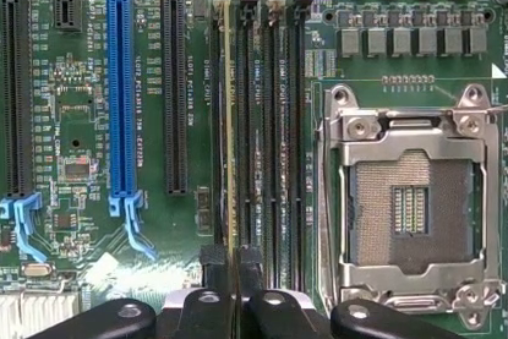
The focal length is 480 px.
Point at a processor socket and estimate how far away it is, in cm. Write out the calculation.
Pixel: (408, 203)
Opposite edges: (318, 207), (498, 207)
Size in pixels = 498 − 318 = 180 px
True size ≈ 7.6 cm
Depth = focal length × true size ÷ size in pixels = 480 × 7.6 ÷ 180 = 20.3 cm
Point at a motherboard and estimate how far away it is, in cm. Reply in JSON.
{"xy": [223, 48], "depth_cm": 19.0}
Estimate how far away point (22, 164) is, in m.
0.187
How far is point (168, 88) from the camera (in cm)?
19.2
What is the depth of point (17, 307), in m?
0.188
